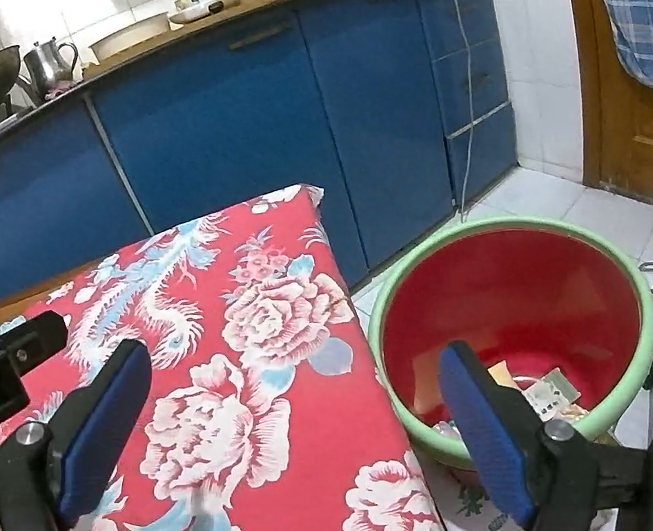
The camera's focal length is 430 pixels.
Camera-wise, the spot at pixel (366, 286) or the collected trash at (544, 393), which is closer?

the collected trash at (544, 393)

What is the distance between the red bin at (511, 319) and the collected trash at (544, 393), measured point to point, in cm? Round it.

approximately 11 cm

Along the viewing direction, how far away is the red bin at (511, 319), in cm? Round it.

approximately 48 cm

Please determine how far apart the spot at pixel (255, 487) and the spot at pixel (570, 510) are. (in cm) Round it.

approximately 23 cm

